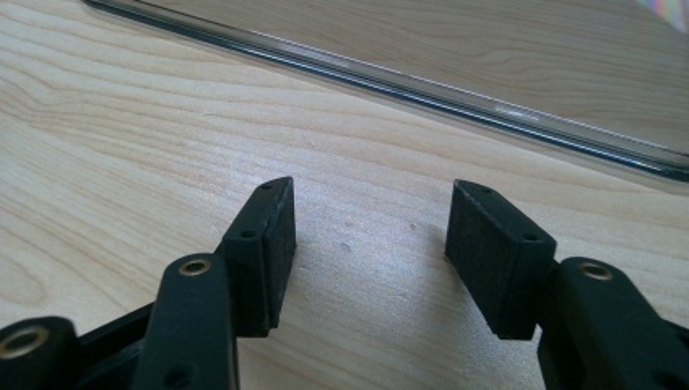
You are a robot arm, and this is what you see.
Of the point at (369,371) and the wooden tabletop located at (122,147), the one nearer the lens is the point at (369,371).
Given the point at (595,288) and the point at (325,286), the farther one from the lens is the point at (325,286).
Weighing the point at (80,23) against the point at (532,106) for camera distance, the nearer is the point at (532,106).
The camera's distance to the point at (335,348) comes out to 9.4 centimetres.
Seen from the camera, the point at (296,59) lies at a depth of 14.9 centimetres.
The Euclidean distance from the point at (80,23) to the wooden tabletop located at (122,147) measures 8.2 centimetres.
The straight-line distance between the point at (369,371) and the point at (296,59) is 12.1 centimetres.
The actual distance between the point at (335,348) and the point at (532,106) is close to 11.5 centimetres.
